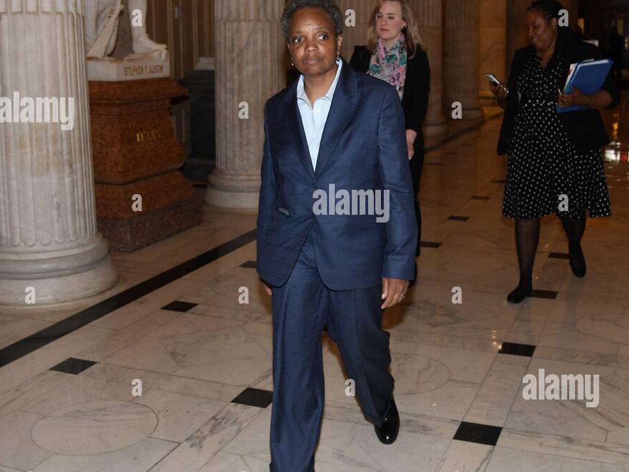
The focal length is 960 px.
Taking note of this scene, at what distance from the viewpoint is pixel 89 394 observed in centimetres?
456

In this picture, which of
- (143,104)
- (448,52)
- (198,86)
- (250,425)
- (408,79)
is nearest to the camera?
(250,425)

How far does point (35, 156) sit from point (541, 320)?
319cm

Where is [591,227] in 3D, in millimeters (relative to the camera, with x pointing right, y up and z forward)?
(2420, 78, 8273)

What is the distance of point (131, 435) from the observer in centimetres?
409

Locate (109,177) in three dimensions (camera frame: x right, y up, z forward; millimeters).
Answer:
(-1593, 457, 7524)

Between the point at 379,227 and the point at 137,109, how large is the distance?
4.85 m

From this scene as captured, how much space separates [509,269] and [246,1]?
12.1 ft

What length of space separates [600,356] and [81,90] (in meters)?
3.50

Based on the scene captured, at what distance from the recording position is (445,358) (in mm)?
5019

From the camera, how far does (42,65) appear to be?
575cm

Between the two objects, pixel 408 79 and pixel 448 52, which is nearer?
pixel 408 79

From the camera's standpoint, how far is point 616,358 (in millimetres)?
4981

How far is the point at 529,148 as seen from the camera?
579 cm

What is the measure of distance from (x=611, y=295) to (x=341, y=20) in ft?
11.9

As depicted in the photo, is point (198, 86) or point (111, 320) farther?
point (198, 86)

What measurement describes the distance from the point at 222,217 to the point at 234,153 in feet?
2.23

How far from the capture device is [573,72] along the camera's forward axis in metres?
5.33

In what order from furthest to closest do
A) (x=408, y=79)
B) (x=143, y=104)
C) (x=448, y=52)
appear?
(x=448, y=52) → (x=143, y=104) → (x=408, y=79)

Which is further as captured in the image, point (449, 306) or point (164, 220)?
point (164, 220)

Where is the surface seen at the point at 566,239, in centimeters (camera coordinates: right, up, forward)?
(208, -3, 782)

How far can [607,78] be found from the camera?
18.2ft

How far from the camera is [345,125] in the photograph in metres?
3.18
